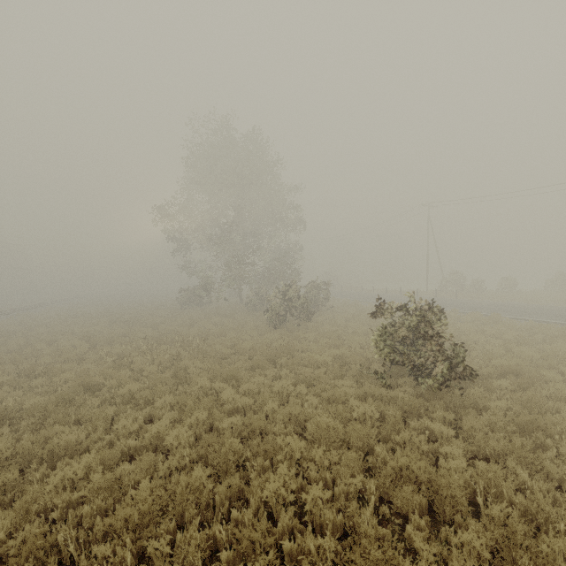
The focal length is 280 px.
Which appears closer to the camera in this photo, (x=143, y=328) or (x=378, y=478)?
(x=378, y=478)

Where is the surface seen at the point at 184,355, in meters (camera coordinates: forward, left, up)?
(13.20, 4.60, -3.36)

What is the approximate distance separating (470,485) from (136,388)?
30.0 feet

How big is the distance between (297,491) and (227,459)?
4.89ft

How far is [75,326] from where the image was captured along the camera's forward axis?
2259cm

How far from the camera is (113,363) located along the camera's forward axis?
41.1 feet

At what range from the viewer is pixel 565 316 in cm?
1781

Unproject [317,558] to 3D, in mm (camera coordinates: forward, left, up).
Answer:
(3770, -454, -3669)

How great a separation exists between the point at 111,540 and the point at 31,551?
100 cm

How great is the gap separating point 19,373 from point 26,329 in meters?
13.4

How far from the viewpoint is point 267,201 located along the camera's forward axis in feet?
107

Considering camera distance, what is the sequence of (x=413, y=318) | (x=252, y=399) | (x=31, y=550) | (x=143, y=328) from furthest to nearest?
(x=143, y=328) → (x=252, y=399) → (x=413, y=318) → (x=31, y=550)

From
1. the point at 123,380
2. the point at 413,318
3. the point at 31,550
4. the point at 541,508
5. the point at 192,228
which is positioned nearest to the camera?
the point at 31,550

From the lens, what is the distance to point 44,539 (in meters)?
3.91

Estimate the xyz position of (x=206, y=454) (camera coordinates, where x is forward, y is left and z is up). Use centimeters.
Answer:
(596, 161, -361)

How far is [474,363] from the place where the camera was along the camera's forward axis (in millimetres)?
10438

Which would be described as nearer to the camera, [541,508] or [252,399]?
[541,508]

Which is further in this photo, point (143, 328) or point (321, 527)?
point (143, 328)

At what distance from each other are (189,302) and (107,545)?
27722 millimetres

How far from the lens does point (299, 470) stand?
5.71 meters
